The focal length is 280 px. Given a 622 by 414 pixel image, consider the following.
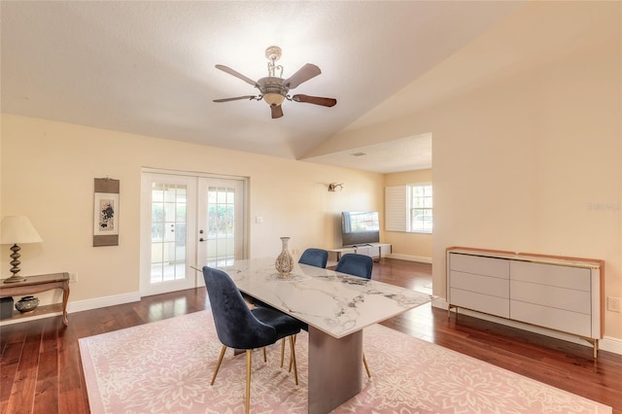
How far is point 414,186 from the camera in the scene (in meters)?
7.39

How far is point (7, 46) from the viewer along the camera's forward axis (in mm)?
2393

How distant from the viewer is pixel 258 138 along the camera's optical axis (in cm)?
475

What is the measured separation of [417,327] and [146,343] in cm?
285

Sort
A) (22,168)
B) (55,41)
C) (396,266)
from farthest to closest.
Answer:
(396,266) → (22,168) → (55,41)

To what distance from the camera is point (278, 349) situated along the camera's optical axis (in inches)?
104

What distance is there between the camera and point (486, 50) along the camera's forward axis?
2.96 m

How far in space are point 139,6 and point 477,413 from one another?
3781mm

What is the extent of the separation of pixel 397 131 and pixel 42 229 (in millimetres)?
4820

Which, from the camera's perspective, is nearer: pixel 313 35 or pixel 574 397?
pixel 574 397

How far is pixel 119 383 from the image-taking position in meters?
2.10

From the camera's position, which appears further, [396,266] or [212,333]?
[396,266]

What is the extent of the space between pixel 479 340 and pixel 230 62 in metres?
3.80

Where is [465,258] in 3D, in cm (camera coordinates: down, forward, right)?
(60, 327, 180)

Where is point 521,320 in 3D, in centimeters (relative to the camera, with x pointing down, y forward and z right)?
(117, 288, 217)

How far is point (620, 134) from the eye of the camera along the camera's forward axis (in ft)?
8.30

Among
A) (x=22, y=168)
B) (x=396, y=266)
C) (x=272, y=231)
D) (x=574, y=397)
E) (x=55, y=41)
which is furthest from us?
(x=396, y=266)

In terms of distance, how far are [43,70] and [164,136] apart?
158 cm

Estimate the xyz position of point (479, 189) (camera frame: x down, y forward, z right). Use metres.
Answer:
(-0.21, 3.43, 2.07)

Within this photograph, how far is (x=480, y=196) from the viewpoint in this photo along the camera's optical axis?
135 inches

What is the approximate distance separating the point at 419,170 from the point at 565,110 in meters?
4.40

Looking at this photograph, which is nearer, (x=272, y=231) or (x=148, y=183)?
(x=148, y=183)

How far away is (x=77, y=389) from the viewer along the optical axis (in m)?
2.04
